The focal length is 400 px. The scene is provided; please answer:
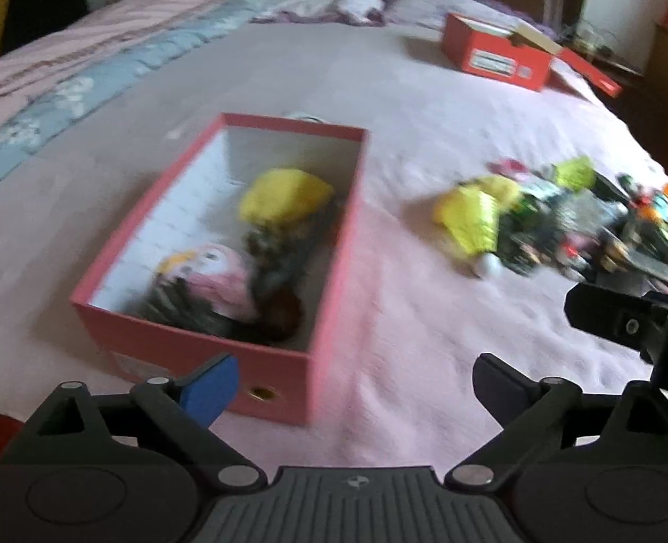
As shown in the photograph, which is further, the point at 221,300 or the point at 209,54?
the point at 209,54

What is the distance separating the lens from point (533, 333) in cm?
33.8

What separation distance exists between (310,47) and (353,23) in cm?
41.4

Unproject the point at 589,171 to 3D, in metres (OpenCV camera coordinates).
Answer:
(0.395, -0.155, 0.511)

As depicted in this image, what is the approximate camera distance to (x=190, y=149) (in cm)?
36.0

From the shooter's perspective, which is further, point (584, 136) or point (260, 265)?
point (584, 136)

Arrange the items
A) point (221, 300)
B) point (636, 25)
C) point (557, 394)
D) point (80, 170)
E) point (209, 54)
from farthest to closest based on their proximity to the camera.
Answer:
point (636, 25) > point (209, 54) > point (80, 170) > point (221, 300) > point (557, 394)

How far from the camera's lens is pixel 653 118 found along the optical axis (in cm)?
139.5

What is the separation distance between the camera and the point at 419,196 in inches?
18.99

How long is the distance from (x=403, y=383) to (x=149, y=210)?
254mm

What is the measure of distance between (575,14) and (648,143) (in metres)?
0.752

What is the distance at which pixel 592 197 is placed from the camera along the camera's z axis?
0.413 meters

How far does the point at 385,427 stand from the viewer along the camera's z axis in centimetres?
27.6

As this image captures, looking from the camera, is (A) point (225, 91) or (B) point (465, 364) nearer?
(B) point (465, 364)

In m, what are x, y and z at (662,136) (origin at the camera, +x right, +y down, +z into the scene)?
(1.567, -0.645, 1.337)

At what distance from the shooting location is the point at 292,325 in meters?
0.308

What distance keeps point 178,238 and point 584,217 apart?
1.525ft

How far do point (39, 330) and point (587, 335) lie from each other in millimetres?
547

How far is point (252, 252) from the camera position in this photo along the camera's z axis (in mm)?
379

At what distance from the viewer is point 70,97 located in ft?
2.129

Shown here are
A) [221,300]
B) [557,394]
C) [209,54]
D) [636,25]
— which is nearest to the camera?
[557,394]

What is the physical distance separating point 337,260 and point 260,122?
0.237 m

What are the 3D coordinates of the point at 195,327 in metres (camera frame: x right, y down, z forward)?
(-0.097, 0.040, 0.264)
